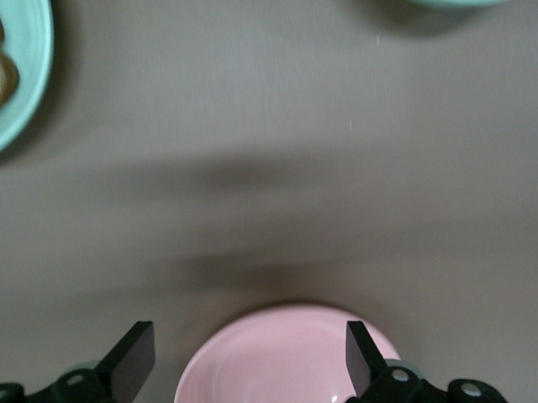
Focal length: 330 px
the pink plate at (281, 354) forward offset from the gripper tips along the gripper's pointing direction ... 4 inches
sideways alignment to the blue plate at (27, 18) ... Left: 6 inches
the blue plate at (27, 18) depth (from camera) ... 8 inches
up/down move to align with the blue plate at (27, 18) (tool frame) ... Up: 7 inches
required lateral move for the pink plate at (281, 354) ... Right
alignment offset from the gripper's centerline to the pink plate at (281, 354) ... Right: 1 inch and down: 3 inches
